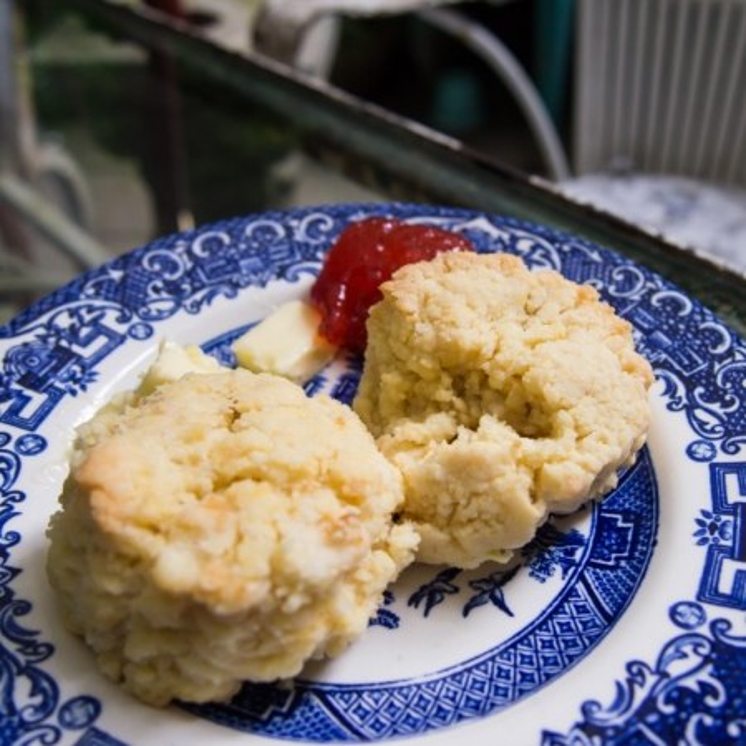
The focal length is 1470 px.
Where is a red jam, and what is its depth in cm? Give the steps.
Pixel: (370, 271)
Opposite edges: (320, 325), (431, 226)
Apparent size = √((431 − 320)² + (325 − 226)²) = 149 px
Physical size ≈ 3.5 cm
Distance = focal length × physical size / apparent size = 1470 × 3.5 / 149 = 34.5 cm
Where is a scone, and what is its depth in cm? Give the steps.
Pixel: (224, 536)
Opposite edges: (58, 595), (393, 469)
Apparent size = √((393 − 58)² + (595 − 469)²) = 358 px
Physical size ≈ 6.5 cm
Distance = focal length × physical size / apparent size = 1470 × 6.5 / 358 = 26.7 cm
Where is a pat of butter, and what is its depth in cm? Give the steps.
Pixel: (285, 343)
Opposite edges: (234, 352), (322, 337)
Apparent size = √((322 − 234)² + (352 − 337)²) = 89 px
Physical size ≈ 2.0 cm
Distance = focal length × physical size / apparent size = 1470 × 2.0 / 89 = 33.0 cm
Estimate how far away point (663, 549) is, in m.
0.292
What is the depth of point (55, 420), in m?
0.319
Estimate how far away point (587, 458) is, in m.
0.285
